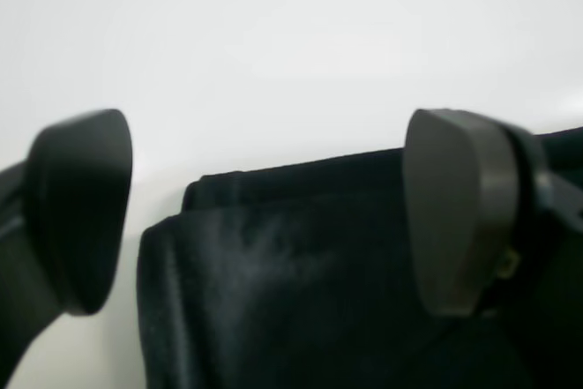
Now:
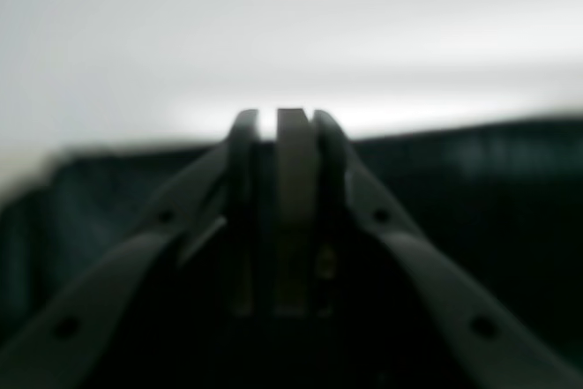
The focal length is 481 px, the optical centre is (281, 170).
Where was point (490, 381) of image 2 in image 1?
on the gripper
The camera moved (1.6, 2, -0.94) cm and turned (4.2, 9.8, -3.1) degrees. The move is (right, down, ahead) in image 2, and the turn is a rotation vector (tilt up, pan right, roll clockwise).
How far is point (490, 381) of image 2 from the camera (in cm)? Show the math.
In image 1: it moves with the camera, so can't triangulate
Estimated depth ~ 5.3 cm
